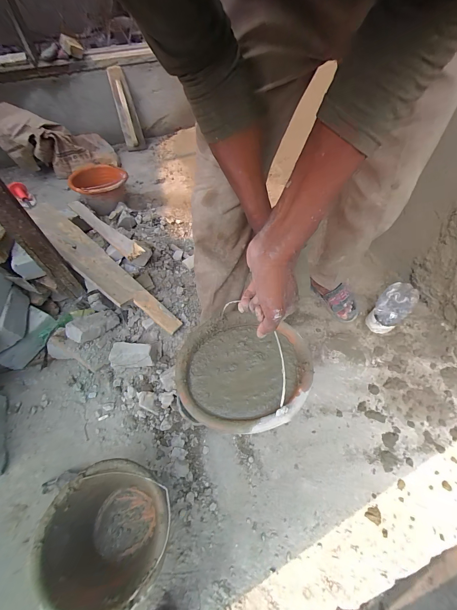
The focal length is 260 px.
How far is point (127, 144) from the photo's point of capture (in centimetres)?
173.0

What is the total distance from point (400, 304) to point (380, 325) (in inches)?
4.17

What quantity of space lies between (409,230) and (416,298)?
306 mm

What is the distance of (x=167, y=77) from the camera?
163.3 centimetres

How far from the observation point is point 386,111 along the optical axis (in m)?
0.239

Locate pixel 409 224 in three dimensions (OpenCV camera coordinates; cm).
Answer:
(65.7, -29.1, 95.0)

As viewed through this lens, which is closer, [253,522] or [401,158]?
[401,158]

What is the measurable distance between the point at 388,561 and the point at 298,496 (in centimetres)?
23.0

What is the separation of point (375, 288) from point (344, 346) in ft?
1.038

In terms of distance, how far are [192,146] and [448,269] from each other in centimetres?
182.7

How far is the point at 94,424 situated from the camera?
2.587 ft

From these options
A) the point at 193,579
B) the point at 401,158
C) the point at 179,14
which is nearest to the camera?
the point at 179,14

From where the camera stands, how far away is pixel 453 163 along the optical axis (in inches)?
29.92

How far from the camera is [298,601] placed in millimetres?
585

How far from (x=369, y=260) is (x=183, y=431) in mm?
1005

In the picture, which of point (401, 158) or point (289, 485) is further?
point (289, 485)

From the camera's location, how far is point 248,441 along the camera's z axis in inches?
29.88

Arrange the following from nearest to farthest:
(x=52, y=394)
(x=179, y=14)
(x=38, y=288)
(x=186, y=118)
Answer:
1. (x=179, y=14)
2. (x=52, y=394)
3. (x=38, y=288)
4. (x=186, y=118)

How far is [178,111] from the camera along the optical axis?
1737mm

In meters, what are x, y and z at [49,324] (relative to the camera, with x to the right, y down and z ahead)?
(-0.626, 0.068, 0.919)

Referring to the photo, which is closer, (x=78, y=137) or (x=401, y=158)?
(x=401, y=158)

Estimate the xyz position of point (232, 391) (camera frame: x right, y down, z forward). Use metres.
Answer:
(0.007, 0.161, 0.485)

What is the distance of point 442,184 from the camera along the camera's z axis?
2.637ft
